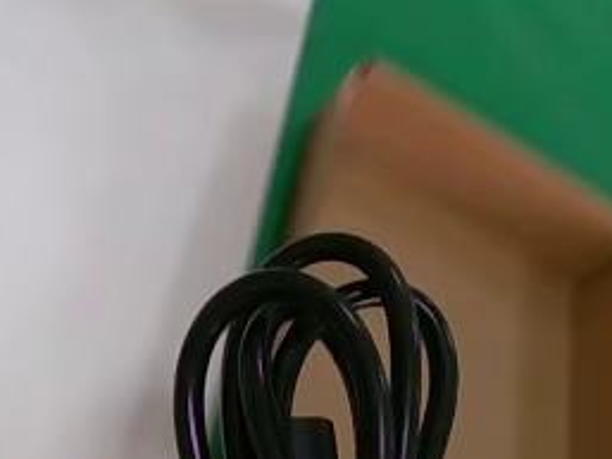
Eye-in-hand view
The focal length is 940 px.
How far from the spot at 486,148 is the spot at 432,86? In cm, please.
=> about 8.8 cm
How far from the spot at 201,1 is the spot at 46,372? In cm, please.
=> about 21.2 cm
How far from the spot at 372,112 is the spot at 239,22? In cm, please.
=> about 8.0 cm
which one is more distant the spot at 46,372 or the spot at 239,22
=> the spot at 239,22
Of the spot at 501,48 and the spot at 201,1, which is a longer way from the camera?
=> the spot at 501,48
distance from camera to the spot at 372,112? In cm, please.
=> about 44.0 cm
